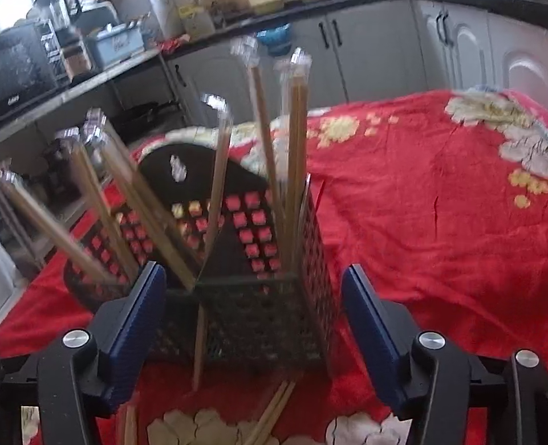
Prompt: Which is closer: the spot at pixel column 4, row 111, the spot at pixel column 201, row 366?
Response: The spot at pixel column 201, row 366.

Prompt: Estimate the distance from the camera to the spot at pixel column 104, row 61.
Response: About 1.239 m.

Prompt: Between the spot at pixel column 56, row 52 and the spot at pixel column 220, row 302, what's the distance?
Response: About 1.226 m.

Prompt: Are the camera and the spot at pixel column 220, row 302 separated by more than 0.3 m?
Response: No.

Prompt: Which lies at the greater depth: the spot at pixel column 56, row 52 or the spot at pixel column 391, row 332?
Response: The spot at pixel column 56, row 52.

Prompt: Where along the depth axis is the spot at pixel column 129, row 249, counting from the camera?
Response: About 0.270 m.

Prompt: How far are the spot at pixel column 104, row 61 and the spot at pixel column 201, row 366 from each other?
Response: About 1.430 m.

